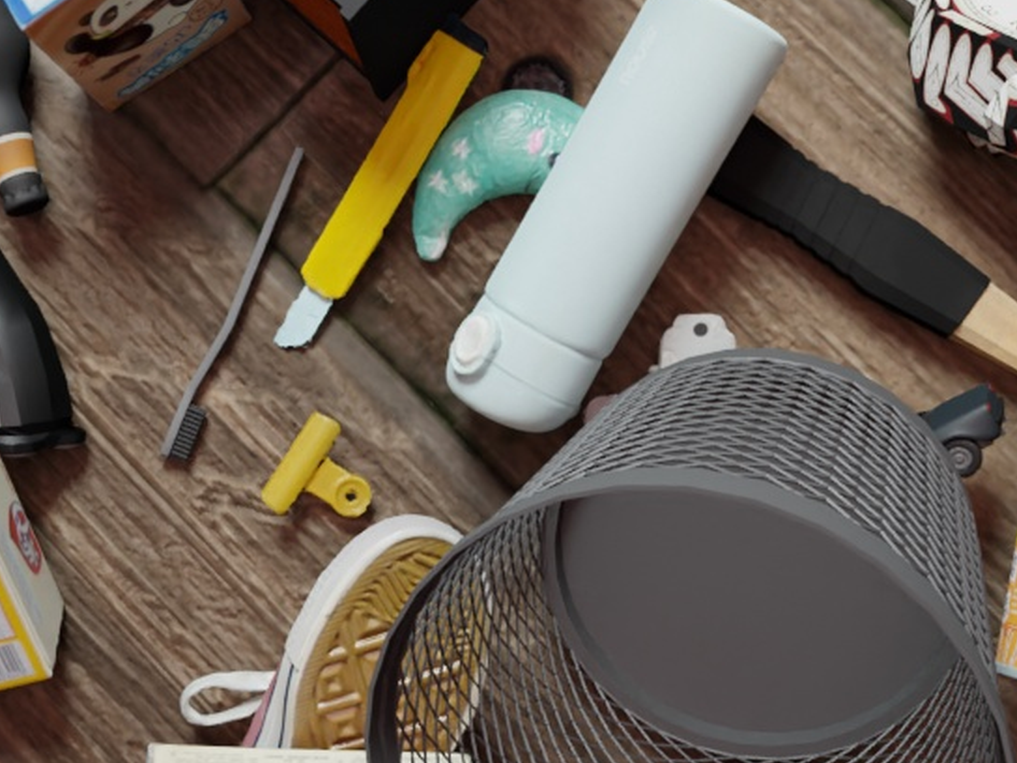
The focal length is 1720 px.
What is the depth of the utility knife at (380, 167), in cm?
82.6
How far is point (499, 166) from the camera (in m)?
0.803
